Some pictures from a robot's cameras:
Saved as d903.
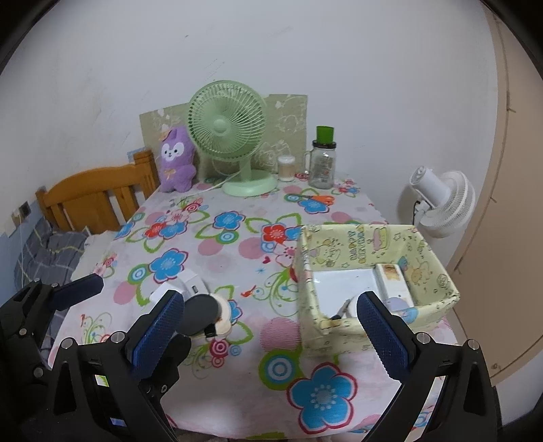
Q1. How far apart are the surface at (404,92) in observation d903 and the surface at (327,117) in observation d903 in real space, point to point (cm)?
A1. 34.0 centimetres

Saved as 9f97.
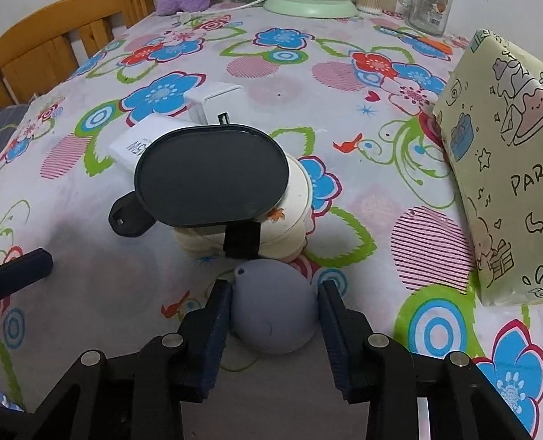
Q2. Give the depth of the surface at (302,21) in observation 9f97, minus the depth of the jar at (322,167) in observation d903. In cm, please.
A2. -22.8 centimetres

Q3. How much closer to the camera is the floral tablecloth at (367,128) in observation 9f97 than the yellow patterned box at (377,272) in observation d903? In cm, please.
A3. 11.9 centimetres

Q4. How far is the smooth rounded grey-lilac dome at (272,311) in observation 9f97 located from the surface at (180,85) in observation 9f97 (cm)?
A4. 22.6 centimetres

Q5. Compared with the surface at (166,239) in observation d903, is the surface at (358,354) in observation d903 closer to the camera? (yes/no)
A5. yes

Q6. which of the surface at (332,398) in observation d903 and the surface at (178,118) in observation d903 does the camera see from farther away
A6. the surface at (178,118) in observation d903

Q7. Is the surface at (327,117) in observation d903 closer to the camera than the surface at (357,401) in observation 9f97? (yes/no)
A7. no

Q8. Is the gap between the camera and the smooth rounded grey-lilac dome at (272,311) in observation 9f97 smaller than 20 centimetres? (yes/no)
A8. yes

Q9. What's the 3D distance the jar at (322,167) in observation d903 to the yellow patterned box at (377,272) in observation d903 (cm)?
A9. 36.8 centimetres

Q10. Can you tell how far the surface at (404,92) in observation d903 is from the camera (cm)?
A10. 52.0 centimetres

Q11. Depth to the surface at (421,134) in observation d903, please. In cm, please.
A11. 60.8 centimetres

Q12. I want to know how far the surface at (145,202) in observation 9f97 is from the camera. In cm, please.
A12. 11.6 centimetres

